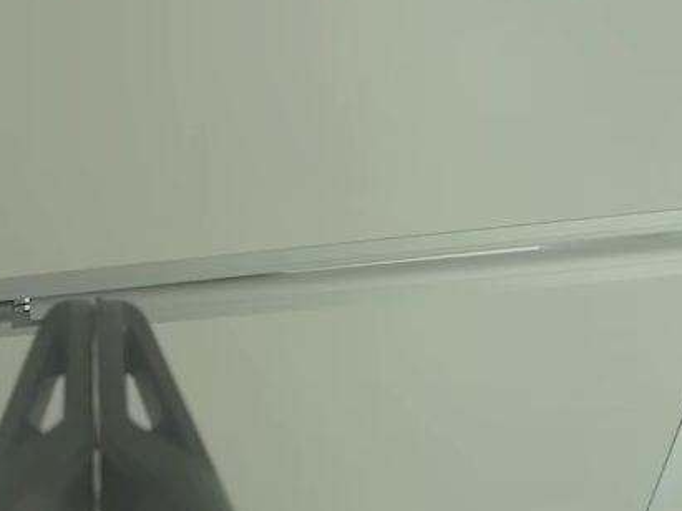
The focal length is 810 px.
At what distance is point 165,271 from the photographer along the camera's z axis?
783mm

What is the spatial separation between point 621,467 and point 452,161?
0.533 meters

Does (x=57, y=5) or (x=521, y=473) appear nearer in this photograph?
(x=57, y=5)

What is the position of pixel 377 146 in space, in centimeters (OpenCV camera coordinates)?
(3.1, -10.2, 79.2)

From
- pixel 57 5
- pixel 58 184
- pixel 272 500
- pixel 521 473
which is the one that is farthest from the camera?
pixel 521 473

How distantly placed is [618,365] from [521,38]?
0.444m

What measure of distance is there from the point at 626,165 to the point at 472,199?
156mm

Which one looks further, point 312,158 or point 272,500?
point 272,500

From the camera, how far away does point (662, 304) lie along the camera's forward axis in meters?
1.026

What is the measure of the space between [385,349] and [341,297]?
0.310 ft

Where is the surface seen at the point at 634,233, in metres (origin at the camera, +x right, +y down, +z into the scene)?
(0.293, -0.023, 0.947)

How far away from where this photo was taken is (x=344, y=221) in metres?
0.823

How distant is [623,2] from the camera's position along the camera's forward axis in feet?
2.624

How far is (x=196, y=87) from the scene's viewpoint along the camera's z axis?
0.703 meters

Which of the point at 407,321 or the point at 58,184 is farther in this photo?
the point at 407,321

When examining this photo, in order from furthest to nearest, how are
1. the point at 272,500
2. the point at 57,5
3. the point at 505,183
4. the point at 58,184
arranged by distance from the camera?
1. the point at 272,500
2. the point at 505,183
3. the point at 58,184
4. the point at 57,5

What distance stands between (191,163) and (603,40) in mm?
383

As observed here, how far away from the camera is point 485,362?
3.231 feet

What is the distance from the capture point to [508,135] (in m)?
0.832

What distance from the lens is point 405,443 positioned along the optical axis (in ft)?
3.306

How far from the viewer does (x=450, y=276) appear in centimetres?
90.4

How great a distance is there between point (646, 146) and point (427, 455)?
1.359 ft

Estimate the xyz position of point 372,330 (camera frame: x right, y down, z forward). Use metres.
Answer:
(0.031, 0.081, 0.912)
